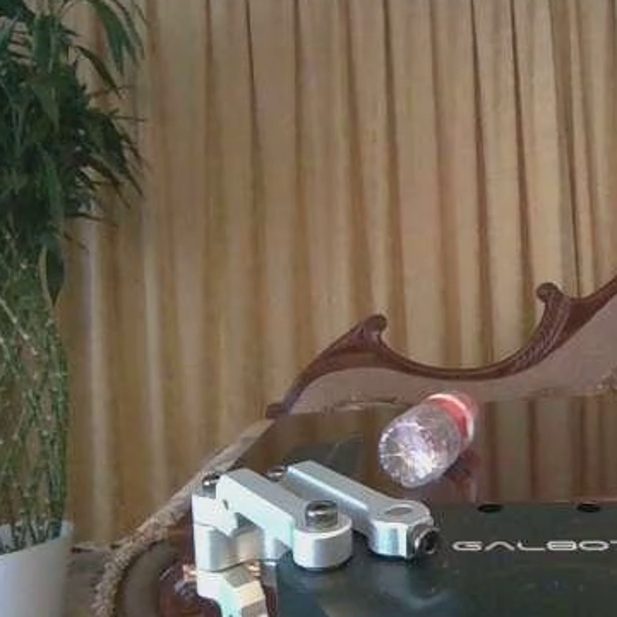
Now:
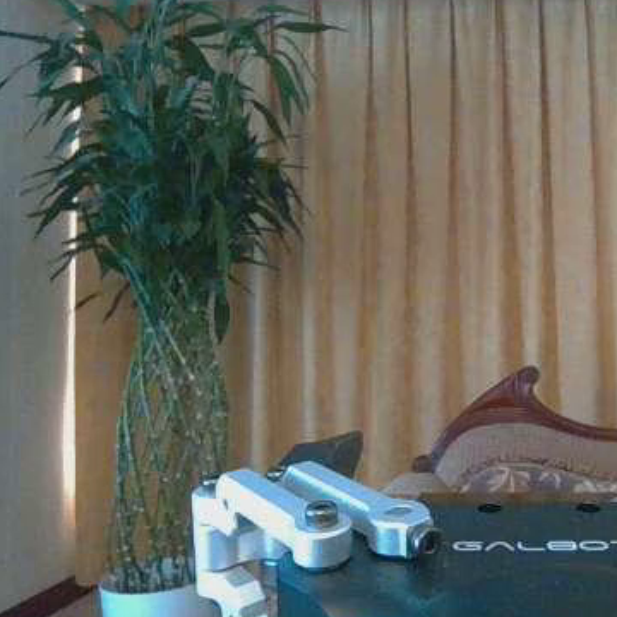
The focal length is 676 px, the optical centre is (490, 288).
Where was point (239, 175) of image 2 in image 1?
[68, 126]
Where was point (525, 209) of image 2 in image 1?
[371, 166]
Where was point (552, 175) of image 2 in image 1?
[397, 133]
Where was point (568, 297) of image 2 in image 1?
[413, 250]
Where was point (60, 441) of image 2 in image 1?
out of view
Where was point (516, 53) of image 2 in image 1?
[360, 11]
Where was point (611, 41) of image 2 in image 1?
[451, 5]
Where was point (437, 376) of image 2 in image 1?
[288, 328]
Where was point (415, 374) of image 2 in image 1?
[265, 327]
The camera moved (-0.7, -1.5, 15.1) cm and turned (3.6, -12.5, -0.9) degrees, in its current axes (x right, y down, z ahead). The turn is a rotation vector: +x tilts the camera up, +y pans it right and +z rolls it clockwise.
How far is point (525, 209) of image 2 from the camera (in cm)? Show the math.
In image 1: (371, 166)
Lens distortion: small
Corrected for the turn = (371, 166) rotated by (-3.6, 12.5, 0.9) degrees = (522, 210)
Parallax in x = 522 - 525 = -3 px, too small to triangulate
Depth by eye ≈ 254.6 cm
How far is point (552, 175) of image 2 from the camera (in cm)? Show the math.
In image 1: (397, 133)
Lens distortion: small
Corrected for the turn = (397, 133) rotated by (-3.6, 12.5, 0.9) degrees = (548, 178)
Parallax in x = 548 - 552 = -4 px, too small to triangulate
Depth by eye ≈ 255.1 cm
